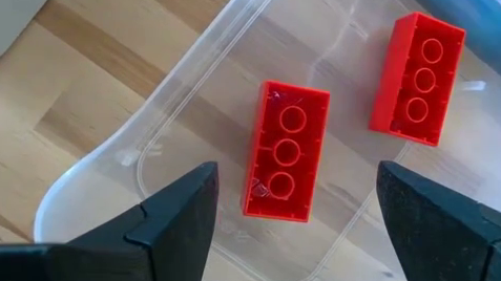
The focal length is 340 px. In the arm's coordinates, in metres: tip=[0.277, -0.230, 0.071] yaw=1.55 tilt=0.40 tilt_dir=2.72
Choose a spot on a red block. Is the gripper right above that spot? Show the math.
Red block: at (426, 41)
Where the gripper would land: (273, 157)
Error right in the picture ≈ 0.083 m
Error up in the picture ≈ 0.059 m
Picture right, in the arm's axes = (cos(yaw), sin(yaw)) = (cos(1.55), sin(1.55)) = (0.021, 1.000)
Picture up, in the arm's axes = (-sin(yaw), cos(yaw)) = (-1.000, 0.021)
Move = error right * picture right + error up * picture up = 0.083 * (0.021, 1.000) + 0.059 * (-1.000, 0.021) = (-0.057, 0.084) m
Target = tip + move = (0.277, -0.230) + (-0.057, 0.084) = (0.220, -0.146) m
Length of the move = sqrt((-0.057)^2 + 0.084^2) = 0.102 m
Lined up (within 0.02 m)? 0.102 >= 0.02, so no
